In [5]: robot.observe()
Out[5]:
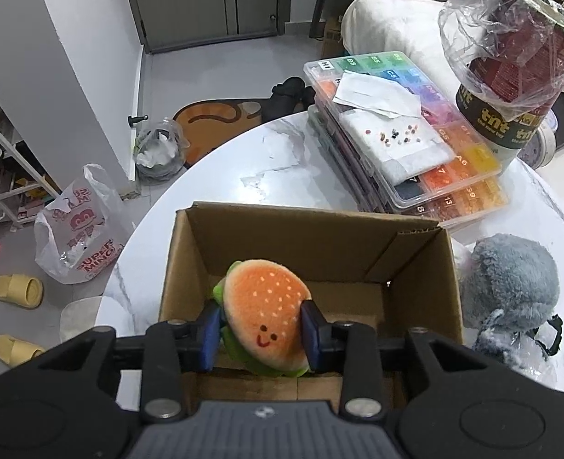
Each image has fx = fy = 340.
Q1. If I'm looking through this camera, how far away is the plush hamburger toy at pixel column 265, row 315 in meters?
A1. 0.135 m.

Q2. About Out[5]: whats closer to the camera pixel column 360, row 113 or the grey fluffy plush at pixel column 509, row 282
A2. The grey fluffy plush at pixel column 509, row 282.

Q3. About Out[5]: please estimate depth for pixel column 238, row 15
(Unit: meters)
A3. 1.501 m.

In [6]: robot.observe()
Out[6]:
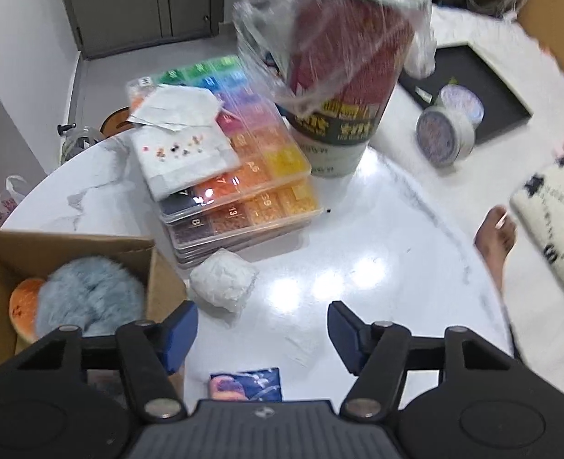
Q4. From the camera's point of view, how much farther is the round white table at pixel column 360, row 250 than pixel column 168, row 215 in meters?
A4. 0.072 m.

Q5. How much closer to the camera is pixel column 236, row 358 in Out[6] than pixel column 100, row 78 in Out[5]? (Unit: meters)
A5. 0.590 m.

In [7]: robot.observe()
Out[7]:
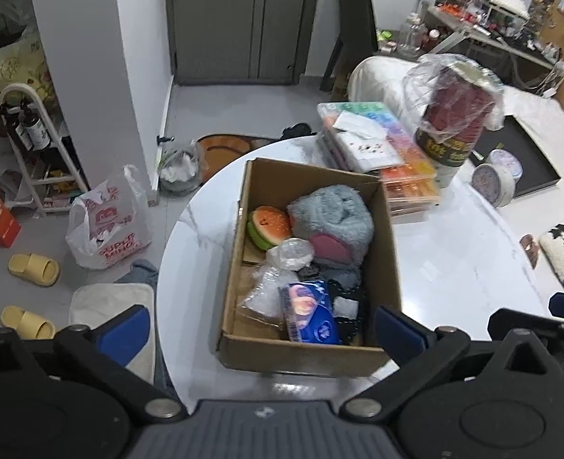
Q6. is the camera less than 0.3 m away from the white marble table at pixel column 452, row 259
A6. No.

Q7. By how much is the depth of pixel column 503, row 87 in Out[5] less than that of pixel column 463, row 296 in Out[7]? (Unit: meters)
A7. 0.187 m.

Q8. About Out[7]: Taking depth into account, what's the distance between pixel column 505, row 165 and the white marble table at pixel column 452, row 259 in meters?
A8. 0.725 m.

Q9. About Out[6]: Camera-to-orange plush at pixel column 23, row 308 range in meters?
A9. 0.206 m.

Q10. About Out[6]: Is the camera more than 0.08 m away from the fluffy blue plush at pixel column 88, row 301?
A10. Yes.

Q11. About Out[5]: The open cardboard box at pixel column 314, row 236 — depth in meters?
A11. 0.205 m.

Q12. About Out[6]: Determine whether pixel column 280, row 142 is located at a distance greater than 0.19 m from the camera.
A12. Yes.

